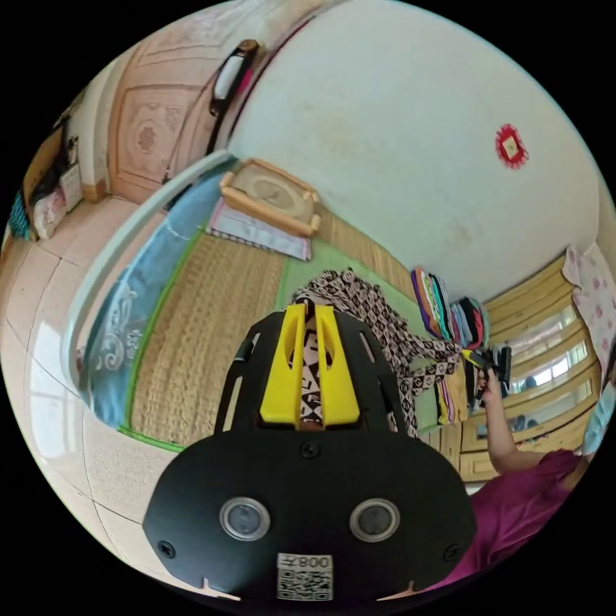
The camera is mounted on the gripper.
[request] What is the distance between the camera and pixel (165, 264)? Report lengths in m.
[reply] 0.369 metres
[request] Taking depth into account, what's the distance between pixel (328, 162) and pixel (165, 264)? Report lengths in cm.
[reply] 78.9 centimetres
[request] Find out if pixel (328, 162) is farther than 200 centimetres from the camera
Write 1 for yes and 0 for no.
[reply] 0
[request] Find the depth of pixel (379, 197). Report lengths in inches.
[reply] 31.4 inches
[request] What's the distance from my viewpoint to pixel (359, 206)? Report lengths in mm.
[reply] 866 millimetres
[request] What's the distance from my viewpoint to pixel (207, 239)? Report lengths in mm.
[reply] 451 millimetres
